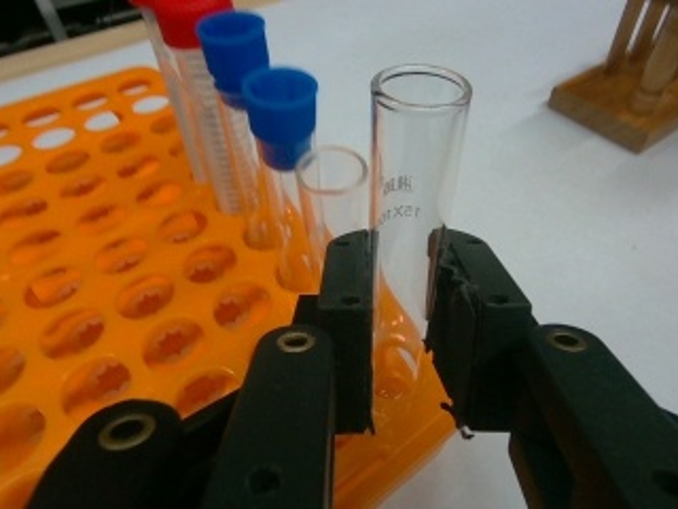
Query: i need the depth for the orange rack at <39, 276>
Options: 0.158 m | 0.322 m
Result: 0.158 m
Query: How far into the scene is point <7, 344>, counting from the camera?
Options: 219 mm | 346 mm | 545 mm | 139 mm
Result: 139 mm
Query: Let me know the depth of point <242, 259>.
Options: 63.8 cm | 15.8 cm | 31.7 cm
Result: 15.8 cm
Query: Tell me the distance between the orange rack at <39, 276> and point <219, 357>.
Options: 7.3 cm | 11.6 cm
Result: 7.3 cm
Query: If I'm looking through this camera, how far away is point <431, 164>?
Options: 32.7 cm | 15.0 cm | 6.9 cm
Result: 6.9 cm
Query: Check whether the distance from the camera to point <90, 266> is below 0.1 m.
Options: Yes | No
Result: No
